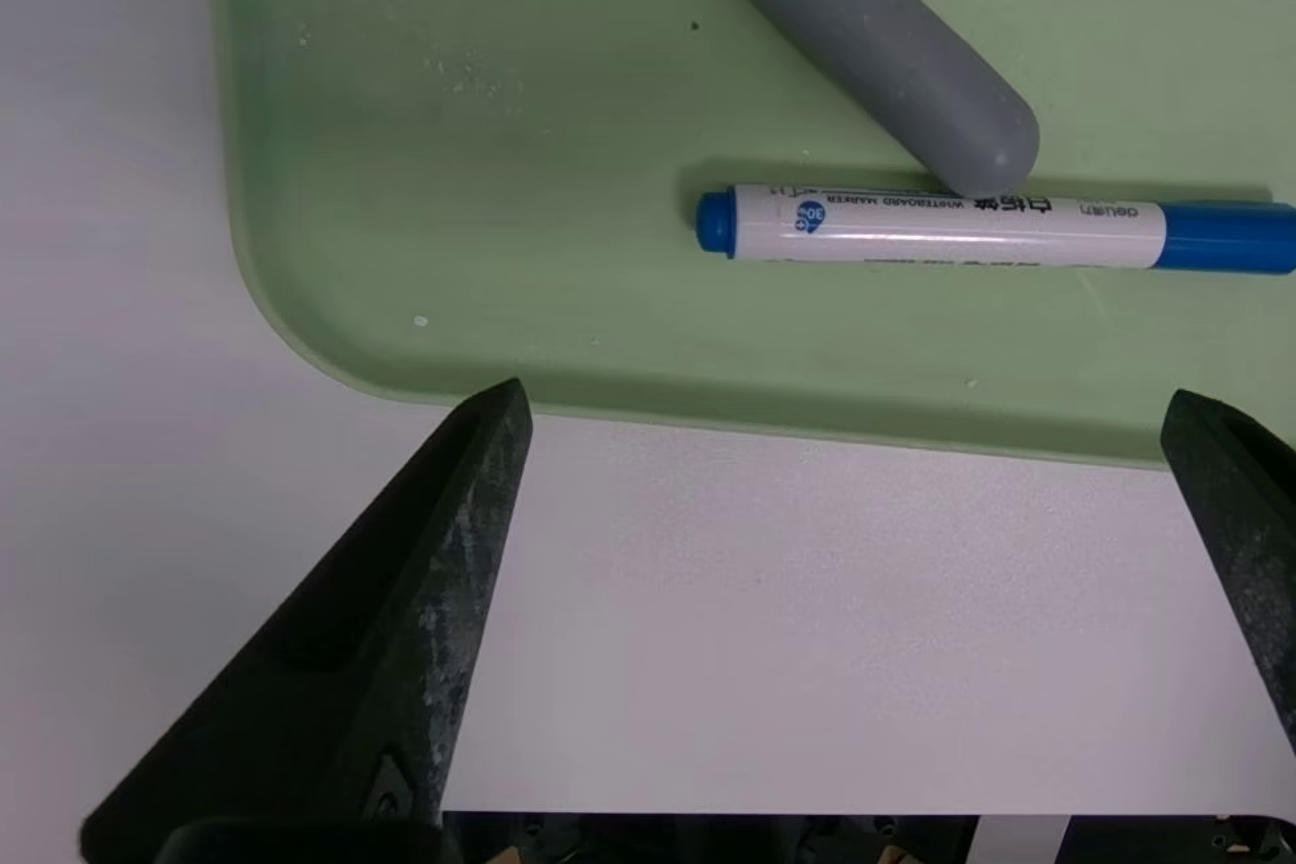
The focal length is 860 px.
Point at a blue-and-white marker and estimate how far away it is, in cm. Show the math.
Location: (938, 225)
Edges: (1002, 263), (1004, 196)
Size in the image = √((1004 - 1002)² + (263 - 196)²) = 67 px
Real size ≈ 1.5 cm
Distance = focal length × real size / size in the image = 860 × 1.5 / 67 = 19.3 cm
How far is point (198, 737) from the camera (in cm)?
6.7
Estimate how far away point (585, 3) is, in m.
0.174
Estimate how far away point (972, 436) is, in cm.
22.2
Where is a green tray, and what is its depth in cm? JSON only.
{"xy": [463, 155], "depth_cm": 18.2}
